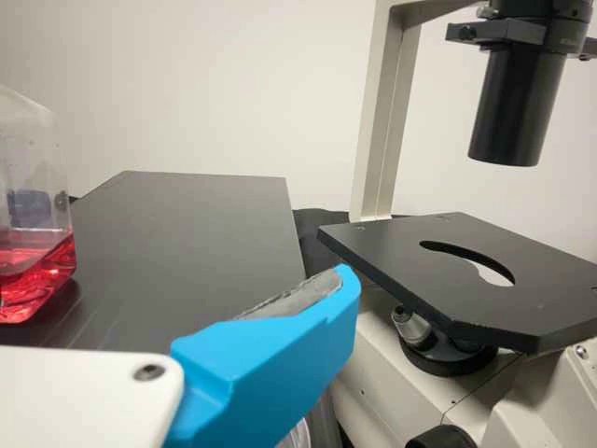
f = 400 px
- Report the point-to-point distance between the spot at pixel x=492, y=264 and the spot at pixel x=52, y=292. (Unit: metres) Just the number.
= 0.335
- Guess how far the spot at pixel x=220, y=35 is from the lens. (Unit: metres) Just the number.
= 1.002
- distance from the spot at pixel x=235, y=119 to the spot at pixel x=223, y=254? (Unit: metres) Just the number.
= 0.754
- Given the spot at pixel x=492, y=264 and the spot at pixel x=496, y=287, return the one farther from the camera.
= spot at pixel x=492, y=264
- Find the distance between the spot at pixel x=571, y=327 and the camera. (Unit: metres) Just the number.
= 0.239
